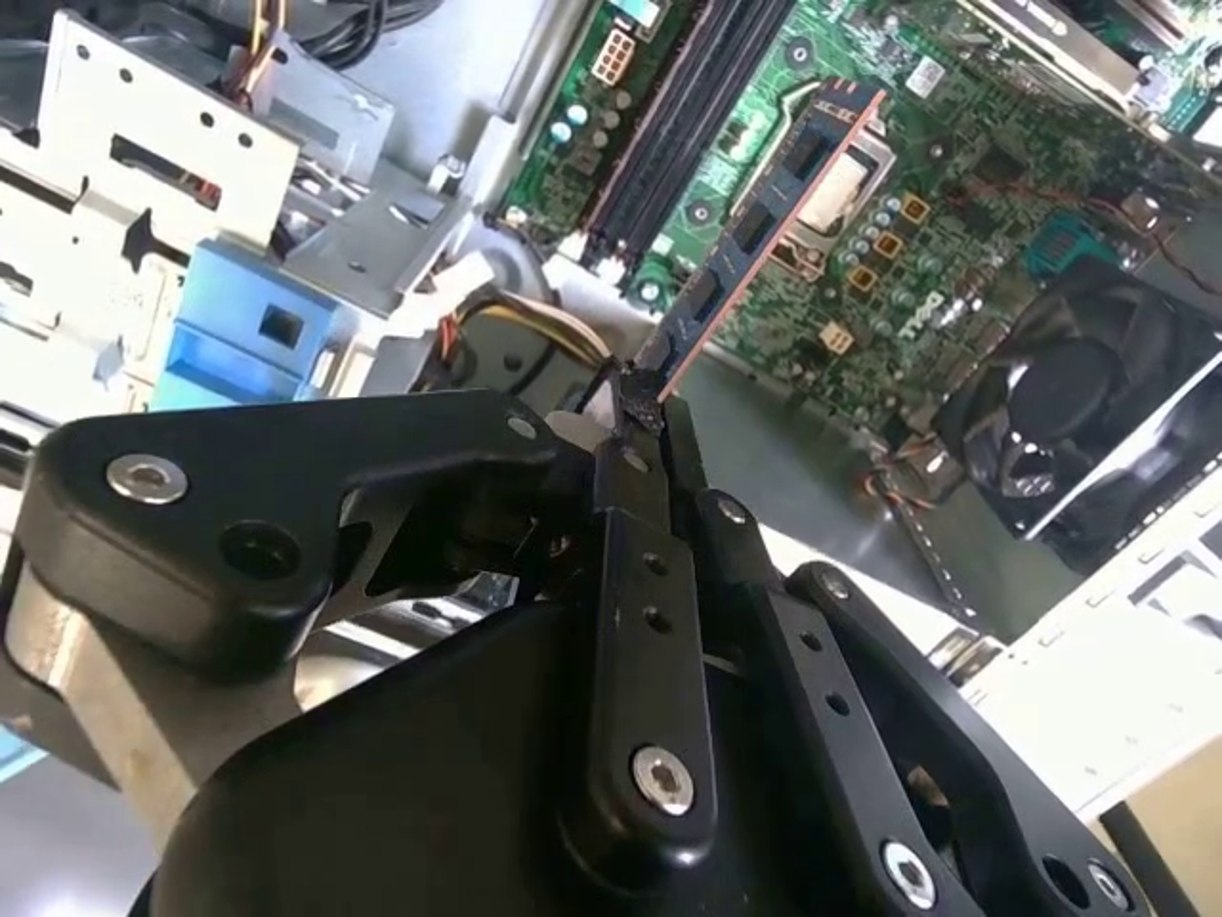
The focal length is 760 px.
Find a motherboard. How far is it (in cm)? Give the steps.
Position in the image: (990, 176)
Edges: (510, 222), (1169, 222)
Size in pixels = 1169 - 510 = 659 px
Real size ≈ 28.2 cm
Distance = focal length × real size / size in pixels = 760 × 28.2 / 659 = 32.5 cm
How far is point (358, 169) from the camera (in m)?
0.297
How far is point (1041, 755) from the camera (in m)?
0.556
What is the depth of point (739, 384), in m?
0.381
